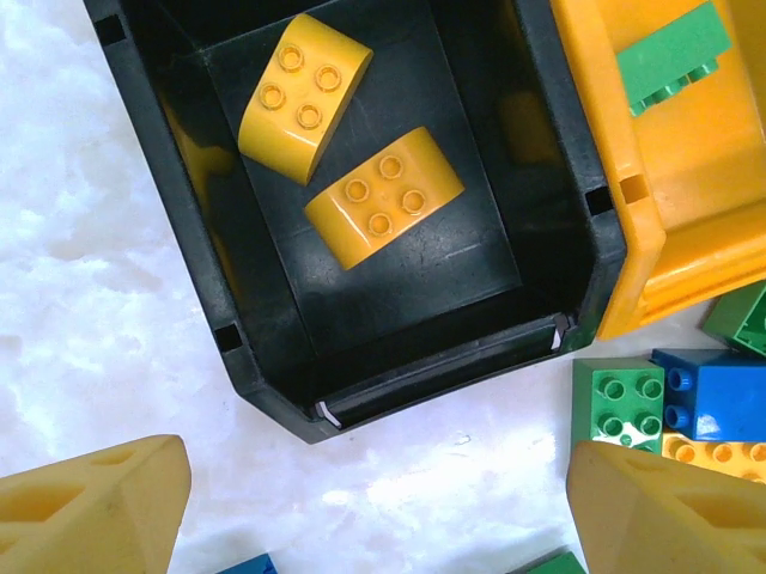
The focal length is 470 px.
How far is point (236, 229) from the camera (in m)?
0.16
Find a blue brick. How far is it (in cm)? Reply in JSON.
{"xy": [713, 388], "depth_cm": 18.8}
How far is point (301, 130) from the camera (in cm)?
18.4
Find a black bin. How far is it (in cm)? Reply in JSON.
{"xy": [498, 286], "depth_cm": 21.1}
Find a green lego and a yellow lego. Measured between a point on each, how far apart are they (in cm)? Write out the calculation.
Green lego: at (679, 54), depth ≈ 17.1 cm
Yellow lego: at (315, 71), depth ≈ 18.2 cm
Difference in the image plane ≈ 13.5 cm
Depth difference = 18.2 - 17.1 = 1.1 cm
Total distance = √(difference in the image plane² + depth difference²) = √(13.5² + 1.1²) = 13.5 cm
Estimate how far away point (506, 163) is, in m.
0.18
